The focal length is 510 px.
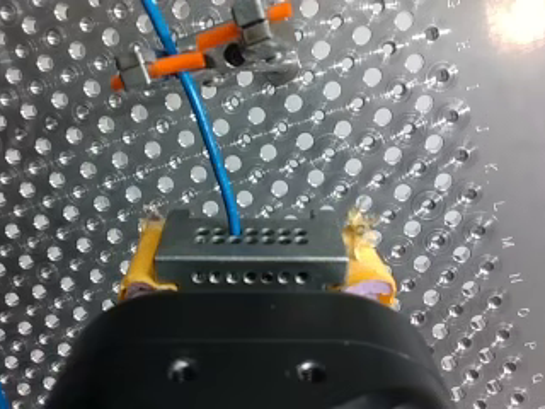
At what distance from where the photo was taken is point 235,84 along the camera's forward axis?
263mm

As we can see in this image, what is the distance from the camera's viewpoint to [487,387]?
0.289 metres

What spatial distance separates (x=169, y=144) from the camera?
0.274 m

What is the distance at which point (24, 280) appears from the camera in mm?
308

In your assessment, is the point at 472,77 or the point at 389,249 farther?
the point at 389,249

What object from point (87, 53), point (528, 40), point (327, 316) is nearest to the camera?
point (327, 316)

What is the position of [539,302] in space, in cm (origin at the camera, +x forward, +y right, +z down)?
(27.4, 13.9, 5.1)

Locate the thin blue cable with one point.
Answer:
(205, 128)

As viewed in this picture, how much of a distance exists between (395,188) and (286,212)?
5.8 cm

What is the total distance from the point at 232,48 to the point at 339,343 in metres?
0.092

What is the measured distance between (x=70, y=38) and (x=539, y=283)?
27.6cm

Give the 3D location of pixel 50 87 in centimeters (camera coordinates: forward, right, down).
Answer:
(27.4, -12.1, -6.4)

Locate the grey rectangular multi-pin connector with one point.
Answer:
[251,254]

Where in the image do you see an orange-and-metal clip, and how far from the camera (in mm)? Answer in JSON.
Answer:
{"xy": [203, 46], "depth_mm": 103}

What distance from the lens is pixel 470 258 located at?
27.2 centimetres

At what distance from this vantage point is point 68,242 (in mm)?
296

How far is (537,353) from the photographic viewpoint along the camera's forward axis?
0.281 m

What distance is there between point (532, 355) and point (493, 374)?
2.3cm

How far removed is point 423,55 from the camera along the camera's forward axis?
250mm

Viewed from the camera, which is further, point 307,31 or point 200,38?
point 307,31
